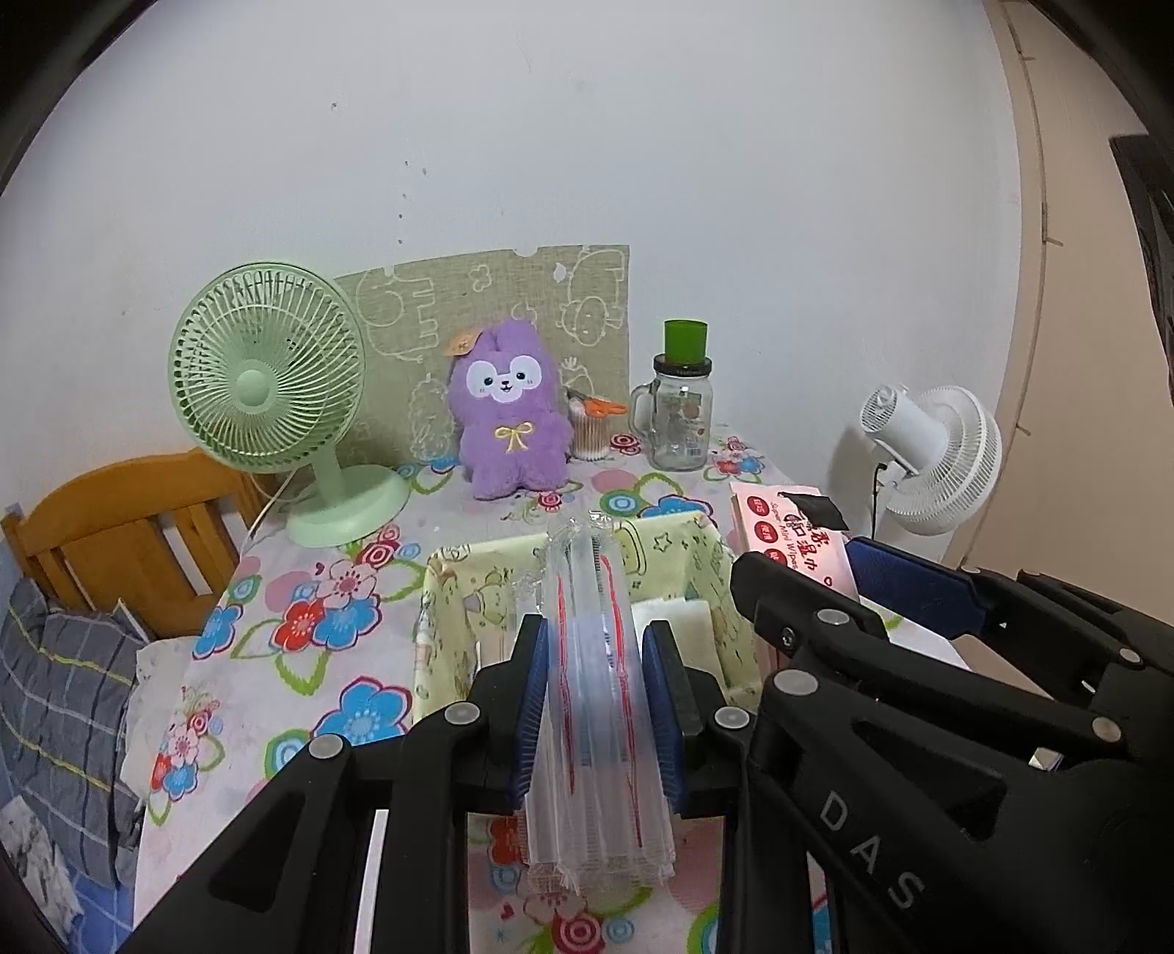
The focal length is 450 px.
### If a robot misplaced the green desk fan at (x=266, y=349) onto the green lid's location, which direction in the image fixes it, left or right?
Left

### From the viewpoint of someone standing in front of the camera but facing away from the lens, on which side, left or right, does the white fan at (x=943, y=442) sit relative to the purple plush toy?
Right

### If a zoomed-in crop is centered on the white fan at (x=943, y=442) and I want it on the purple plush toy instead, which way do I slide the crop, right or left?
Left

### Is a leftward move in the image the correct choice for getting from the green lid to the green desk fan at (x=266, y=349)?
Yes

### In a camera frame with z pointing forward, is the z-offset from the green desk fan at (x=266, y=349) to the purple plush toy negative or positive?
Positive

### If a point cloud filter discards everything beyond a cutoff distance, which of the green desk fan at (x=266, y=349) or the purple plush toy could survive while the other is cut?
The green desk fan

